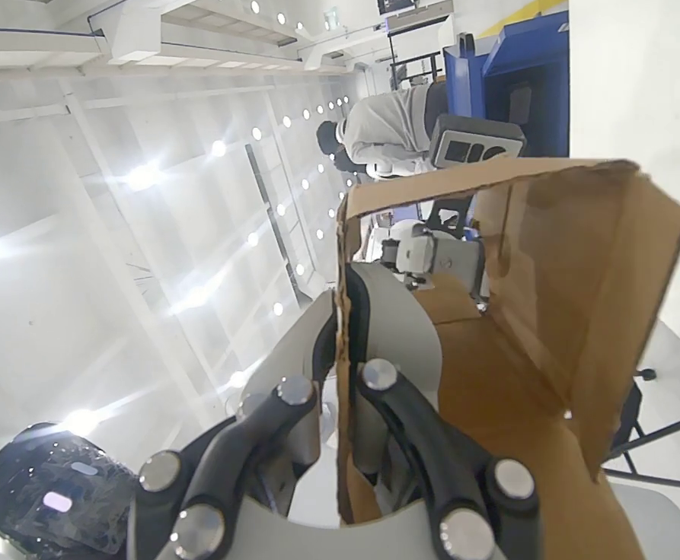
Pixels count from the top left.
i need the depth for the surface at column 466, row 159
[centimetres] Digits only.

28.8

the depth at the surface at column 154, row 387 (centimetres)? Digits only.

408.6

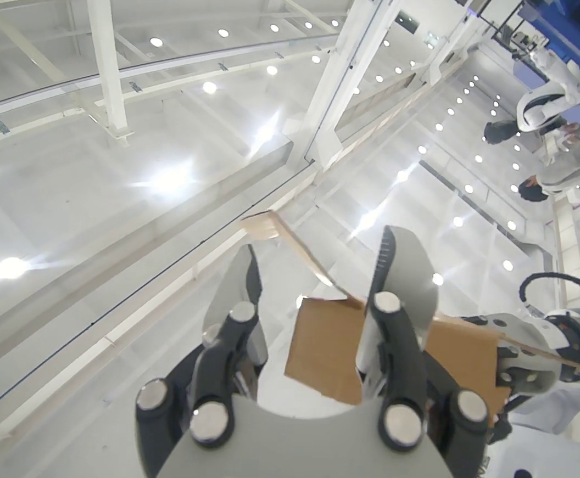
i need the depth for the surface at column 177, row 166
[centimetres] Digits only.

428.2

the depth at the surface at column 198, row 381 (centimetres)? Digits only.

6.9

